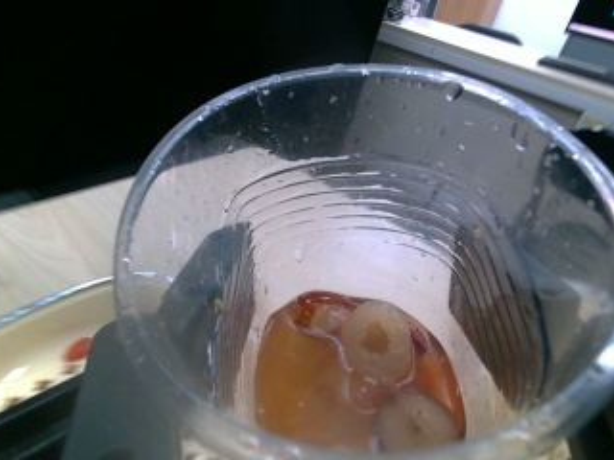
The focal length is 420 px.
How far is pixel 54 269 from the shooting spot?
413 millimetres

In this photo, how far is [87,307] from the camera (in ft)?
0.718

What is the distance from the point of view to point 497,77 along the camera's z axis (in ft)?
5.565

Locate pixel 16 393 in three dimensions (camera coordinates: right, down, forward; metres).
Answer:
(-0.134, 0.076, 0.195)

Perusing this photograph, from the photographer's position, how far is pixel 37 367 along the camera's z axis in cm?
20.6

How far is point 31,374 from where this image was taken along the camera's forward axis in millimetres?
203

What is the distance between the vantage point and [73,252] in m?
0.435

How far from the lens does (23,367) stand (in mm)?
204

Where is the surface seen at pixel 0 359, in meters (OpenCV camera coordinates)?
(-0.144, 0.061, 0.198)

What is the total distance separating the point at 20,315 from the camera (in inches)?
8.04

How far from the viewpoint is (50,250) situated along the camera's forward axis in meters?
0.432

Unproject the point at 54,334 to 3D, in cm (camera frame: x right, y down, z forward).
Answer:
(-12.8, 5.3, 21.3)
